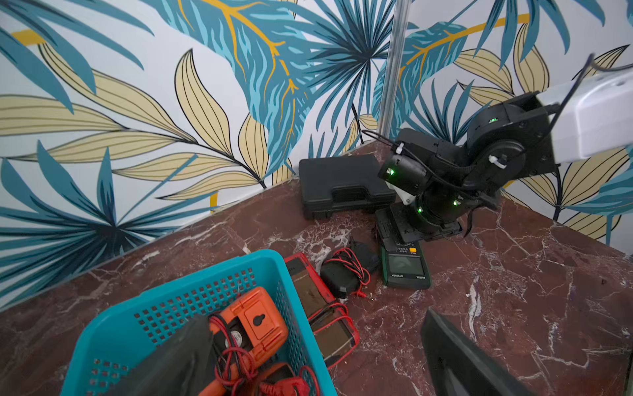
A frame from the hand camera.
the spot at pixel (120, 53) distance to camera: 14.8 in
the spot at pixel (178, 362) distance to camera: 2.9 in
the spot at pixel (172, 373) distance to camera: 2.8 in
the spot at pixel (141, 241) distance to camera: 21.0 in
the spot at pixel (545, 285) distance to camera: 16.9 in
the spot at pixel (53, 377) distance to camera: 13.1 in
